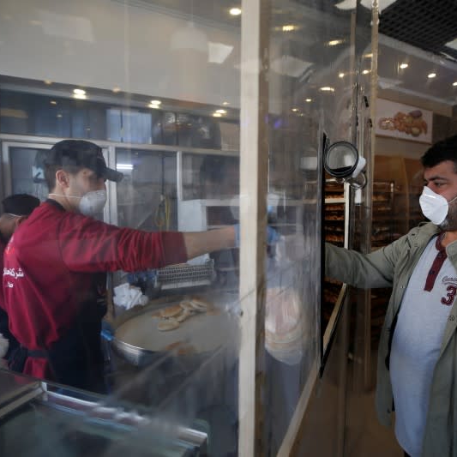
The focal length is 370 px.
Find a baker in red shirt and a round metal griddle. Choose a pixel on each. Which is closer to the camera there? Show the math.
Baker in red shirt: at (78, 267), depth ≈ 131.3 cm
Round metal griddle: at (175, 341), depth ≈ 166.7 cm
Depths: 131.3 < 166.7
Answer: baker in red shirt
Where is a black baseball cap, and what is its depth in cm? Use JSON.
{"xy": [81, 158], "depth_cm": 122.3}
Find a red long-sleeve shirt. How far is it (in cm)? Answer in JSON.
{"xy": [69, 271], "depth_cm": 130.6}
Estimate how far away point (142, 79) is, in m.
1.40
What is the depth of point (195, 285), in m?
1.76
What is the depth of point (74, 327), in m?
1.32
